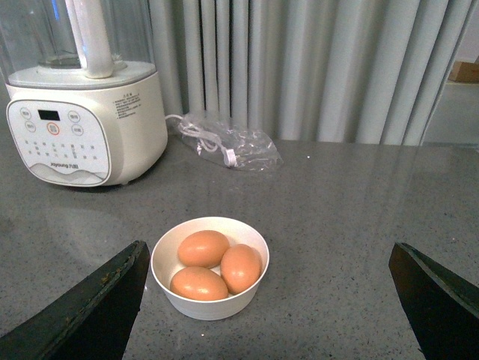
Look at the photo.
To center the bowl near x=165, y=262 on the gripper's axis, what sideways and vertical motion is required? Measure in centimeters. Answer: Shift 8.9cm to the left and 16.5cm down.
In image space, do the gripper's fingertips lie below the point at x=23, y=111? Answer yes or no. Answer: Yes.
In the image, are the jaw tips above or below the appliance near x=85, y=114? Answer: In the image, the jaw tips are below the appliance near x=85, y=114.
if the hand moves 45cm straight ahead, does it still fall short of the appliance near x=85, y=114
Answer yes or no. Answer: no
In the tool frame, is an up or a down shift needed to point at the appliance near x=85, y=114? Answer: Move the gripper down.
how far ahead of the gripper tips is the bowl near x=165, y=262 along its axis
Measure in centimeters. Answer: 16.0cm more.
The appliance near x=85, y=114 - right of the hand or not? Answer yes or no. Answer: no
